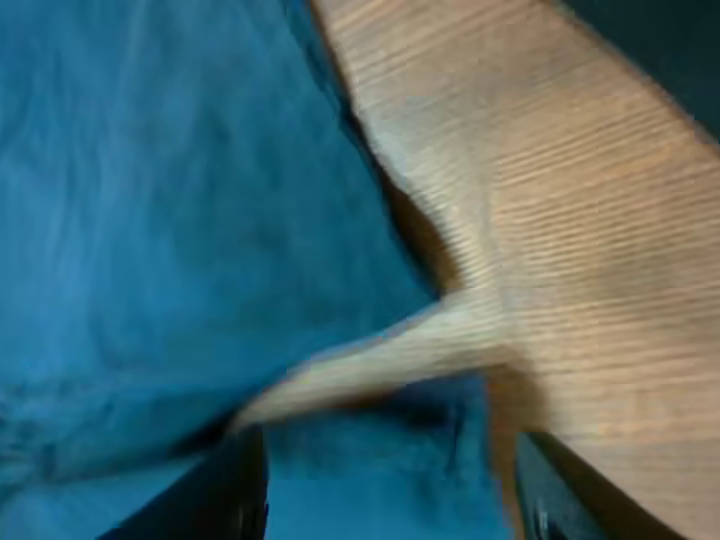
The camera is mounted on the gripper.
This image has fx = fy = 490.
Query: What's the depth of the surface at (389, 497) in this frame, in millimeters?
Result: The z-distance from the camera to the surface at (389, 497) is 178 millimeters.
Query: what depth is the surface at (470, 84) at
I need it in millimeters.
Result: The distance from the camera to the surface at (470, 84) is 132 millimeters.
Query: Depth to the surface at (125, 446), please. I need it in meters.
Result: The surface at (125, 446) appears at a camera distance of 0.268 meters.
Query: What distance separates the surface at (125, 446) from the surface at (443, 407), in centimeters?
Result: The actual distance between the surface at (125, 446) and the surface at (443, 407) is close to 19.0 centimeters.
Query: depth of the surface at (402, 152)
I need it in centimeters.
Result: The estimated depth of the surface at (402, 152) from the camera is 14.8 centimeters.
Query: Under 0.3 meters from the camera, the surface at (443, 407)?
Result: Yep.
